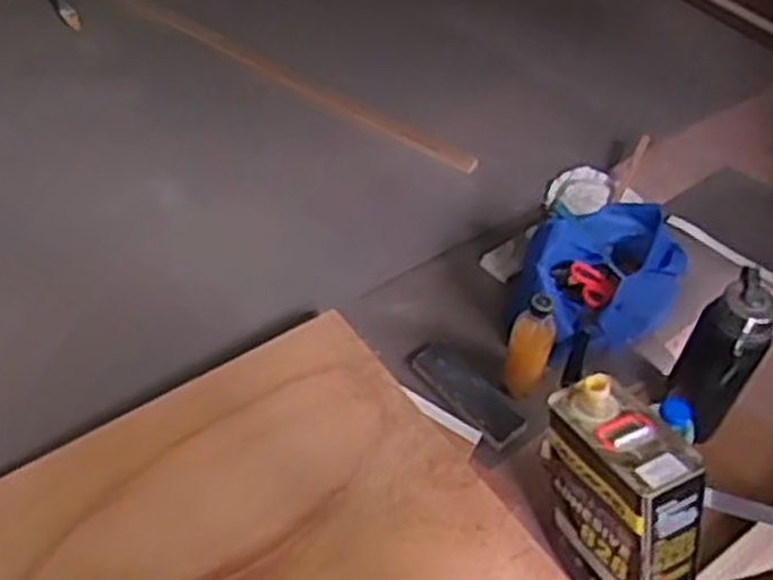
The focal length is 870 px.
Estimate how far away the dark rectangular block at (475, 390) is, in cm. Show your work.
Endpoints: (417, 349), (517, 437)
Actual span ~ 18.9 cm
Apparent span = sqrt((517 - 417)**2 + (437 - 349)**2) = 133 px
Depth = focal length * actual span / apparent span = 870 * 18.9 / 133 = 123.6 cm
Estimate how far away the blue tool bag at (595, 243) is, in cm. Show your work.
Endpoints: (512, 285), (682, 284)
Actual span ~ 25.2 cm
Apparent span = sqrt((682 - 512)**2 + (285 - 284)**2) = 170 px
Depth = focal length * actual span / apparent span = 870 * 25.2 / 170 = 129.0 cm
